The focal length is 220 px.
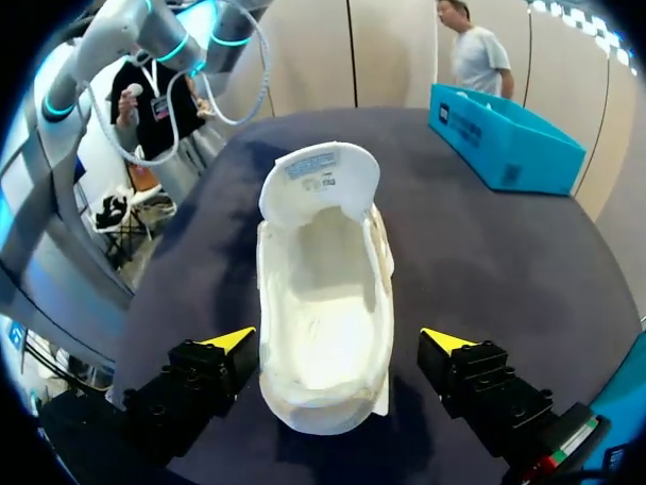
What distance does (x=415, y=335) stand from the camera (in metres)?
0.189

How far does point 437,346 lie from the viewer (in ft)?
0.272

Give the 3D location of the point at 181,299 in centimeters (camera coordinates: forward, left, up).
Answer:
(25.7, 19.7, -7.5)

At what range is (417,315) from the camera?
20.3cm

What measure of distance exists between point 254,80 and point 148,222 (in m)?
1.719

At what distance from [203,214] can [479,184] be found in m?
0.525

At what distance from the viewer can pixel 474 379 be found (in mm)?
54

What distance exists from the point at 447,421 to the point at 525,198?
0.418 meters

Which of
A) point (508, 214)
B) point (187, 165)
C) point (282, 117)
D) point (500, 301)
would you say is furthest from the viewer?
point (187, 165)

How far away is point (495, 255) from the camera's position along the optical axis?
0.231 m

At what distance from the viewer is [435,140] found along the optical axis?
18.72 inches

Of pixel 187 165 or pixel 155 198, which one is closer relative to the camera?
pixel 187 165

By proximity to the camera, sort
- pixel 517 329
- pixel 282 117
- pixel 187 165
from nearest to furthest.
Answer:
pixel 517 329 → pixel 282 117 → pixel 187 165

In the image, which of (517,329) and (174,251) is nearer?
(517,329)

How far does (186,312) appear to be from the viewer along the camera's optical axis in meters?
0.242

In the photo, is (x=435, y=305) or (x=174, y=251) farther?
(x=174, y=251)

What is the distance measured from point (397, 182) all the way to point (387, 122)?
1.145 feet

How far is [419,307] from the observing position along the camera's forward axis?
0.208 metres

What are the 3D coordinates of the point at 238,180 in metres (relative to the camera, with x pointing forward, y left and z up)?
(0.446, 0.183, 0.134)

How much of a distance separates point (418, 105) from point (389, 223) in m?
1.621

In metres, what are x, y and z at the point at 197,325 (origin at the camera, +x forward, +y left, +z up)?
(0.227, 0.155, -0.099)

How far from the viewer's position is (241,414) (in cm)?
15.7

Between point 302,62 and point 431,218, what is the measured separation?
1561 millimetres
